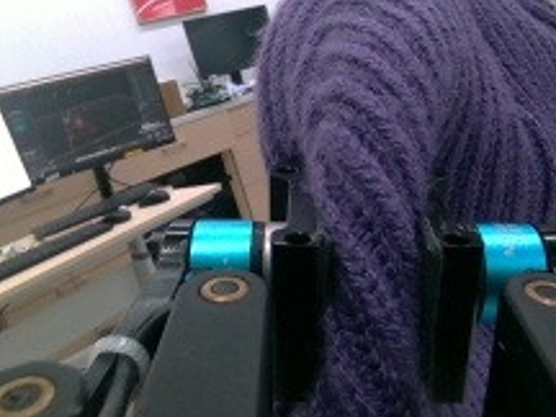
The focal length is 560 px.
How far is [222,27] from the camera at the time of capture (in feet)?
11.13

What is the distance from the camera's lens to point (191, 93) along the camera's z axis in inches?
121.74

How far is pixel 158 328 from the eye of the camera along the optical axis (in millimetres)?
78

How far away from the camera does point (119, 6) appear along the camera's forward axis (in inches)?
126.20

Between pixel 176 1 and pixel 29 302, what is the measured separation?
2.24 metres

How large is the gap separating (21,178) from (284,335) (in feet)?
5.87

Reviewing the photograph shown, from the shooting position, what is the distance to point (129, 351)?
0.235 feet

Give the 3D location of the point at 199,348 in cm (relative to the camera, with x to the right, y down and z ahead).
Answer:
(-0.9, 1.6, 6.5)

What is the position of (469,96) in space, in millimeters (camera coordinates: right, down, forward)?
(47, -28, 134)

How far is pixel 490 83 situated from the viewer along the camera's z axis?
138 mm

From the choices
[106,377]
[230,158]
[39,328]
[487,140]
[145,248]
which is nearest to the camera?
[106,377]

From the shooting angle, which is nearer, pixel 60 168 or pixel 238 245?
pixel 238 245

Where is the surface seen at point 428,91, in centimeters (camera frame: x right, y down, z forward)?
(3.0, -2.3, 10.9)

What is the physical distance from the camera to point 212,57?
11.006ft

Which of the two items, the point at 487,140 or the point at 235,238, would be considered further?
the point at 487,140

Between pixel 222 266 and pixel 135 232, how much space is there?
1525 mm

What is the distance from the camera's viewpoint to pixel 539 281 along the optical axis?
0.07 metres

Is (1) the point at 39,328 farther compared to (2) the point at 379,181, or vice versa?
(1) the point at 39,328

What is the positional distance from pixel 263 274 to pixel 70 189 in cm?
263.1

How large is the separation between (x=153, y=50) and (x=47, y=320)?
78.63 inches

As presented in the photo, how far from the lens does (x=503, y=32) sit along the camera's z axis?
142 millimetres

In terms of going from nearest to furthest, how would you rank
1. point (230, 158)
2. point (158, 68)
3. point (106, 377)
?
point (106, 377), point (230, 158), point (158, 68)
